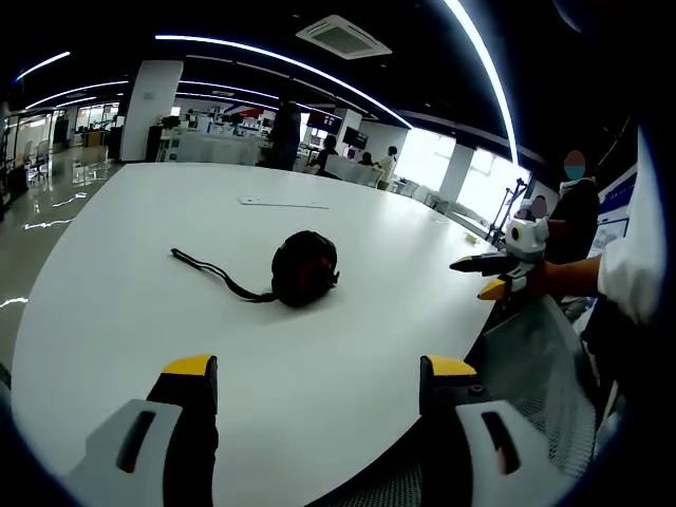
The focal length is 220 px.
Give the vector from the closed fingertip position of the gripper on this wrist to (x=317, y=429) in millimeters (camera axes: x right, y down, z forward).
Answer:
(-13, 86, 33)

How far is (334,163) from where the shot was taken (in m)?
2.032

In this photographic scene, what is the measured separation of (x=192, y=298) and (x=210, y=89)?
23.112 ft

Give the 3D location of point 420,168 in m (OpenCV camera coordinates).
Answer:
(2.615, -2.579, 5.567)

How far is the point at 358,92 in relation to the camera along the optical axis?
432.6 centimetres

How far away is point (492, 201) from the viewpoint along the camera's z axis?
4.195 m

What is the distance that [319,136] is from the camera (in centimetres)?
369.6

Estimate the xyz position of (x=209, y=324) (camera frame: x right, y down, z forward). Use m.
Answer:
(-0.128, 0.070, 0.208)

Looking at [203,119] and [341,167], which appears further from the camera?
[203,119]

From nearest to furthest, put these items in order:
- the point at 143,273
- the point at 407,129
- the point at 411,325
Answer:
the point at 143,273
the point at 411,325
the point at 407,129

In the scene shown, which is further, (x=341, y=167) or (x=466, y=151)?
(x=466, y=151)

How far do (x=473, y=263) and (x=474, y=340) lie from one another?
14.1cm

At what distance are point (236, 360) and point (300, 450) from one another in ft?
0.339

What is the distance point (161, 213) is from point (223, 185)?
0.315m

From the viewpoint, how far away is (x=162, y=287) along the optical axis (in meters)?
0.221

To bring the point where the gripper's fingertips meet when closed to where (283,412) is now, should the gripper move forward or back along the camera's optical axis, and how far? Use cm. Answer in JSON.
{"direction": "forward", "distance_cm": 4.0}

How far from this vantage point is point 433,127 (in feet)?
16.424

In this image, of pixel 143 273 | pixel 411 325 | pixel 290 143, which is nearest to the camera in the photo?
pixel 143 273

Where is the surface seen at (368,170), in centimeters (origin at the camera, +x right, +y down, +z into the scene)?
(44.8, -100.9, 236.7)

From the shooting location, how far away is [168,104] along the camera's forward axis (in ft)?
9.528

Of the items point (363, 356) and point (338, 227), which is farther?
point (338, 227)

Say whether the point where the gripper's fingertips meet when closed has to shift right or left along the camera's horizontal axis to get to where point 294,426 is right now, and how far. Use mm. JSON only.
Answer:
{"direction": "left", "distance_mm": 32}

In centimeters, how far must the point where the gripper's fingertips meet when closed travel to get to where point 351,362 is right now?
12.5

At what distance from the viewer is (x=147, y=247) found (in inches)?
10.53

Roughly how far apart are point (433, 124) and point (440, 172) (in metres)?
1.450

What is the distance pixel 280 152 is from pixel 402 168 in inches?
177.00

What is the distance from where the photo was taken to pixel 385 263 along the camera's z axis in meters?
0.479
